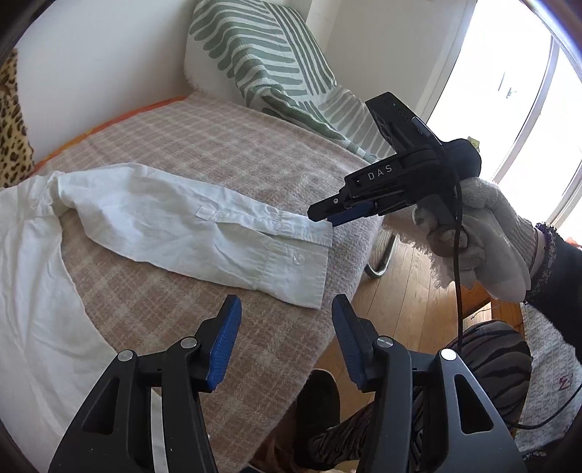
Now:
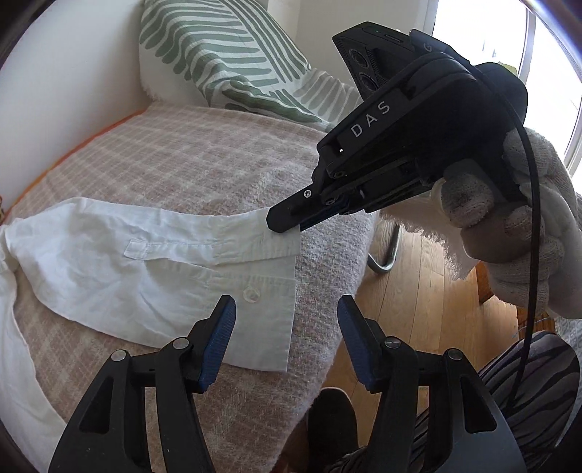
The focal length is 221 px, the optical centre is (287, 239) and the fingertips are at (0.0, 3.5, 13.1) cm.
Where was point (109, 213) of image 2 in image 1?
[176, 182]
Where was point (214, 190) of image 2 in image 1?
[265, 181]
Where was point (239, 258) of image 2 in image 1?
[292, 235]
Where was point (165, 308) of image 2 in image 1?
[237, 258]
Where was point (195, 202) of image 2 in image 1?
[252, 187]
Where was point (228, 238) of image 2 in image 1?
[284, 221]
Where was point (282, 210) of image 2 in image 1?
[318, 208]
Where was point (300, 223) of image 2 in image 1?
[329, 217]
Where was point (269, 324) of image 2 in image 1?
[309, 278]
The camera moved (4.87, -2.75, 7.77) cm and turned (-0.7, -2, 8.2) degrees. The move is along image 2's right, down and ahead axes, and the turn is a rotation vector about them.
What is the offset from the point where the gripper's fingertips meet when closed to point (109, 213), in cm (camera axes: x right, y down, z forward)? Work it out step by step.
Match in image 1: (176, 182)
Lens distortion: too large to triangulate
Estimated depth: about 18.1 cm
Right of the camera: about -19.4 cm
Down from the camera: about -2.9 cm
Offset = (right, down, depth) - fingertips = (-19.4, -2.9, 18.1) - (0.0, 3.5, 13.1) = (-19.4, -6.4, 5.0) cm
Is that point where the fingertips would close? no
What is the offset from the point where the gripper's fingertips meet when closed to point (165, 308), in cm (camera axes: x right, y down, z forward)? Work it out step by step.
Match in image 1: (237, 258)
Lens distortion: too large to triangulate
Estimated depth: about 14.5 cm
Right of the camera: about -9.4 cm
Down from the camera: about 5.3 cm
Offset = (right, down, depth) - fingertips = (-9.4, 5.3, 14.5) - (0.0, 3.5, 13.1) = (-9.4, 1.8, 1.4) cm
Is that point where the fingertips would close? no
